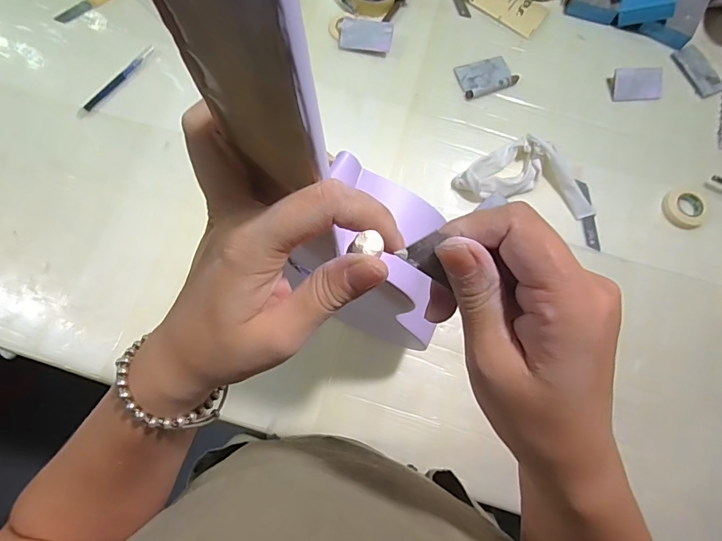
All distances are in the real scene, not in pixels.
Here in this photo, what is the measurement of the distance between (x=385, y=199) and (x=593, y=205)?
0.420 metres

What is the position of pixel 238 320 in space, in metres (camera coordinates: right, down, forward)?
(-0.048, 0.020, 0.163)

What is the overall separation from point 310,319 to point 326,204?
0.047 meters

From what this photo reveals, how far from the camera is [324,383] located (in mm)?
493

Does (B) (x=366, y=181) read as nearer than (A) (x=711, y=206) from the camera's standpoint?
Yes

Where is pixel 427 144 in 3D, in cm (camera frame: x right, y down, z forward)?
(9.1, -17.4, 58.3)

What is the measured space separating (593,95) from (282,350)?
64.2 cm

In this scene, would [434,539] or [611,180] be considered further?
[611,180]

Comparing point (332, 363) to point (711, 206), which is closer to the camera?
point (332, 363)

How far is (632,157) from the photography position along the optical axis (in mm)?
587

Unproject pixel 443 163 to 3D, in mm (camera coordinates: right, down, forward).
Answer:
(110, -145, 575)

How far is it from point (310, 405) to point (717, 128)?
0.672 metres

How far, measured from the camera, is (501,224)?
154 millimetres

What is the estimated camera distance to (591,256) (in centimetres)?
55.0

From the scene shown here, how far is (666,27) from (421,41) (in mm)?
351

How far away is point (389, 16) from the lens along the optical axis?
2.038ft

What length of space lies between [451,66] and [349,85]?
15.0cm

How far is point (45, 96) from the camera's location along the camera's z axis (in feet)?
1.798

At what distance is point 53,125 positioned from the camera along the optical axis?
546mm

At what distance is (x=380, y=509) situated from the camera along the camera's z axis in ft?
0.720

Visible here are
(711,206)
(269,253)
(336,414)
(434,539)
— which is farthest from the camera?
(711,206)

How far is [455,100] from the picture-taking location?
0.598 meters

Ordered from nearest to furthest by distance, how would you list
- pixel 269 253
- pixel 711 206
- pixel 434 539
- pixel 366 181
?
pixel 269 253 < pixel 434 539 < pixel 366 181 < pixel 711 206
